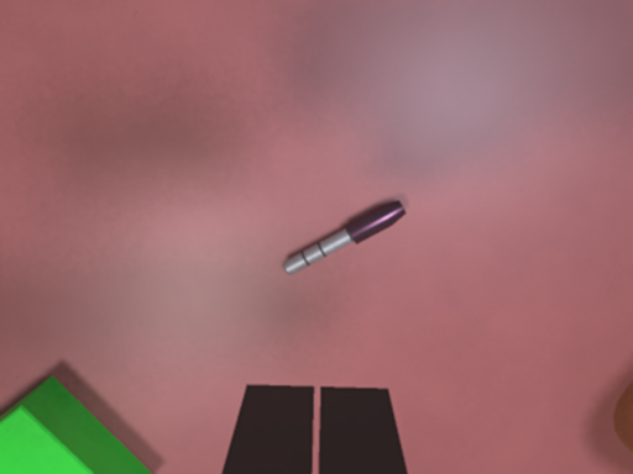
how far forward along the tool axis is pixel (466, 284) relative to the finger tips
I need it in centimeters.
11.4 cm

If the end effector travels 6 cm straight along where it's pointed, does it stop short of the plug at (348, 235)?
yes

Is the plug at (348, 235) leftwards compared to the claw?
no

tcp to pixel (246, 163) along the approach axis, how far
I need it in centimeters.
11.4 cm

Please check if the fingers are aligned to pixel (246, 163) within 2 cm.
no

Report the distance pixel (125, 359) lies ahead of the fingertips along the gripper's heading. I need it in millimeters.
111 mm

